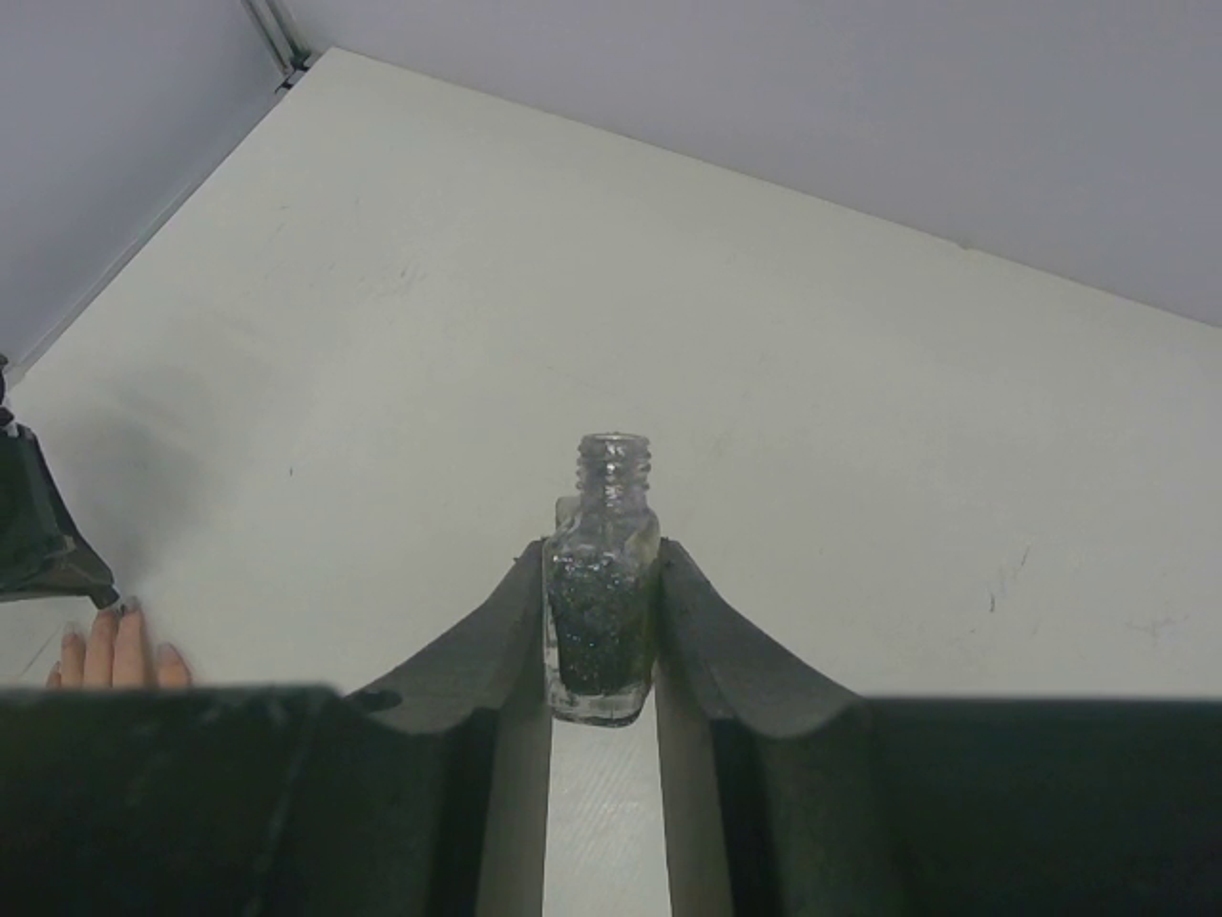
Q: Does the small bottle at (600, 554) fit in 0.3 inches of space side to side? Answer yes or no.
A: No.
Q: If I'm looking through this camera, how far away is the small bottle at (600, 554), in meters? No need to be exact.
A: Around 0.11 meters.
